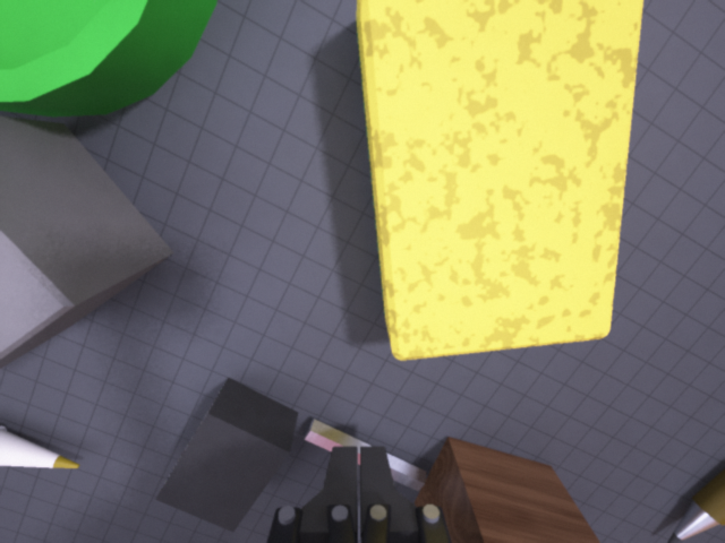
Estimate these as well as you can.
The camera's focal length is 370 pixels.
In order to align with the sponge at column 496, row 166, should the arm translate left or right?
Right, I think.
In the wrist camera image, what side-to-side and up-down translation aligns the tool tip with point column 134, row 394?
0.091 m left and 0.012 m up, roughly.
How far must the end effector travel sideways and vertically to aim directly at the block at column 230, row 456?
Shift it 0.046 m left and 0.001 m up.
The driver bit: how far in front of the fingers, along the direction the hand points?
0.016 m forward.
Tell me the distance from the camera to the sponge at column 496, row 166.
Roughly 0.095 m from the viewpoint.
